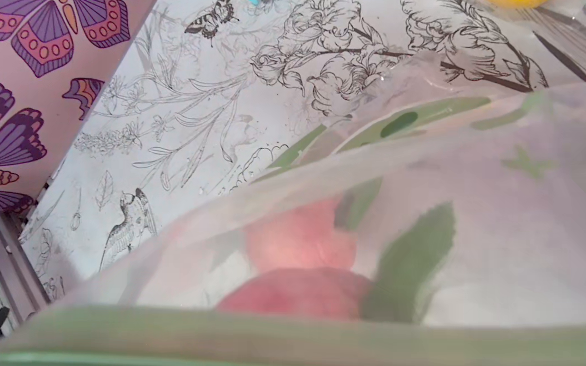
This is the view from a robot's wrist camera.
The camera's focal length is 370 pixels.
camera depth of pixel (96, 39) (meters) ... 0.609
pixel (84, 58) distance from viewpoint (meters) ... 0.608
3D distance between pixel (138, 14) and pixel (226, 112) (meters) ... 0.339
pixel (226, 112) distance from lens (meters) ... 0.424
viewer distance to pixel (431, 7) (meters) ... 0.325
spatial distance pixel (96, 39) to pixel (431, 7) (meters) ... 0.525
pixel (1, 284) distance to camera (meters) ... 0.556
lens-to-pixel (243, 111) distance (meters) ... 0.411
